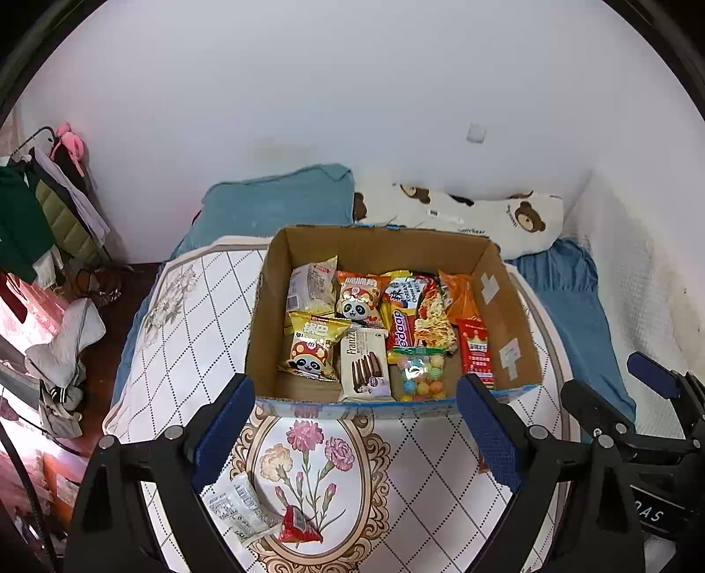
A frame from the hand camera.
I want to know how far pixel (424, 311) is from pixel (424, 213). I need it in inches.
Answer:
Close to 31.0 in.
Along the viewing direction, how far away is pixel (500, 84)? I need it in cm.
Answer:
That's 68.3 cm.
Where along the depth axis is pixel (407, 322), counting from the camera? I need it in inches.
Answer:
Close to 15.0 in.
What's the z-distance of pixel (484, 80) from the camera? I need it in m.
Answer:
0.690 m.
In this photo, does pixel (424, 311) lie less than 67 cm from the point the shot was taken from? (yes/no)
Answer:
Yes
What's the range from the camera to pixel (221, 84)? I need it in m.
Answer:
Close to 0.740 m.
